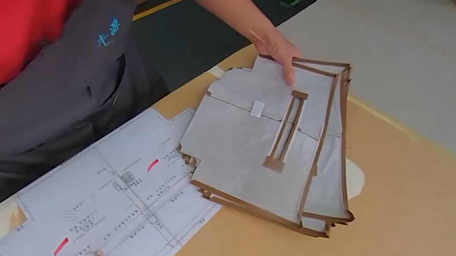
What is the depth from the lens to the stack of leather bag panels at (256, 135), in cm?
49.1
